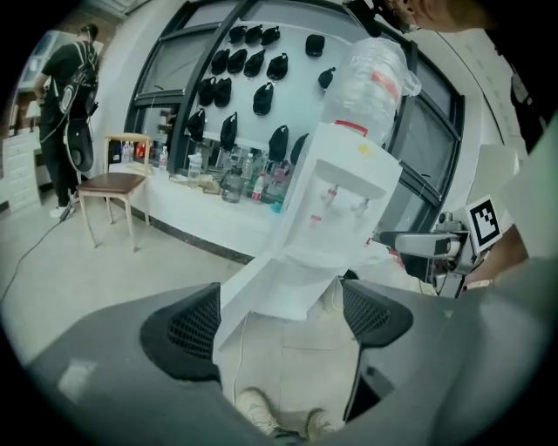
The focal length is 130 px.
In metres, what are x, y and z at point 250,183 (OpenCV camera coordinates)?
(-0.210, -0.258, 0.919)

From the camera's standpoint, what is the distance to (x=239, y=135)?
90.1cm

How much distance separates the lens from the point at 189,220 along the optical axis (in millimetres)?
783

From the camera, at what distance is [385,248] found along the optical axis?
102.2 cm

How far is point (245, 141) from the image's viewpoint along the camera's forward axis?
91.5 centimetres

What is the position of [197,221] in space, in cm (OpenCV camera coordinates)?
(-54.0, 1.8, 78.3)

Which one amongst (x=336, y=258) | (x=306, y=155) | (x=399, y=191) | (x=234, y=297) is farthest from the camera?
(x=399, y=191)

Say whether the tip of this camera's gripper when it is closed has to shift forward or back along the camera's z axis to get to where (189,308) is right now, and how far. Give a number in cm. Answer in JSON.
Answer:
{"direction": "back", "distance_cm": 6.0}

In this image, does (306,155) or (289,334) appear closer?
(306,155)

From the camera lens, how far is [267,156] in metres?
1.012

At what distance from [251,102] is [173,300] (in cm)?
119.7

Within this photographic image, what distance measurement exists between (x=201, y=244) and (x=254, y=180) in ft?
1.947

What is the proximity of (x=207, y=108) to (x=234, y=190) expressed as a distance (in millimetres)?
795

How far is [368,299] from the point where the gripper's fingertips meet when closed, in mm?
67

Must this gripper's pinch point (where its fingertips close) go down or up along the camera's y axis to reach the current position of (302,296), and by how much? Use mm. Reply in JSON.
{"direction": "down", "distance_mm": 347}

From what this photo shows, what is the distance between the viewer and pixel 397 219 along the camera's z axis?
1.198 metres

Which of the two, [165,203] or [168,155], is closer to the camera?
[165,203]

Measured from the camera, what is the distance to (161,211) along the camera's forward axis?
0.769 metres

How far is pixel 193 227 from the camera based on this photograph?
0.801m

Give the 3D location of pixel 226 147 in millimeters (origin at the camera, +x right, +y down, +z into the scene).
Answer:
(-413, -552, 902)

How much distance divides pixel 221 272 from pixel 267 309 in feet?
1.211

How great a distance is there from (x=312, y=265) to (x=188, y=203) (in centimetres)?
80.4

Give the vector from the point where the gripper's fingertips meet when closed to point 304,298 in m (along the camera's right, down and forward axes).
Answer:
(0.120, 0.355, 0.498)

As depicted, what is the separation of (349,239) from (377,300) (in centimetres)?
42.8

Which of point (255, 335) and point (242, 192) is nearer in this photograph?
point (255, 335)

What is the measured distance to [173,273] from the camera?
23.82 inches

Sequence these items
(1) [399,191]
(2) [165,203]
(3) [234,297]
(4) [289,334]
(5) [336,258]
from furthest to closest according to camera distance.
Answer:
(1) [399,191] > (2) [165,203] > (4) [289,334] > (5) [336,258] > (3) [234,297]
